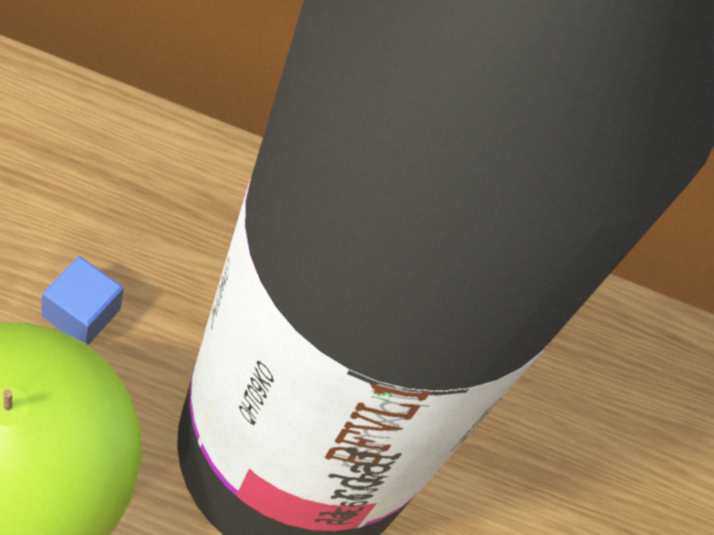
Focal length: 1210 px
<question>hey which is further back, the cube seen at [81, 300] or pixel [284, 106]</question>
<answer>The cube seen at [81, 300].</answer>
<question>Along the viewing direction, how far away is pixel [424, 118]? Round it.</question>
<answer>8 inches.</answer>
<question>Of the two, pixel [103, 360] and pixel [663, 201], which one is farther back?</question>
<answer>Pixel [103, 360].</answer>
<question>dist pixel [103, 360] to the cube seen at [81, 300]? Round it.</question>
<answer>2 inches.</answer>
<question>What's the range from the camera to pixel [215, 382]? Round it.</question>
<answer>14 inches.</answer>
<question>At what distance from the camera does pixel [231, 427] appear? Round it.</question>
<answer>14 inches.</answer>
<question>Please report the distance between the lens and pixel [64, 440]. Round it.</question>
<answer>14 inches.</answer>
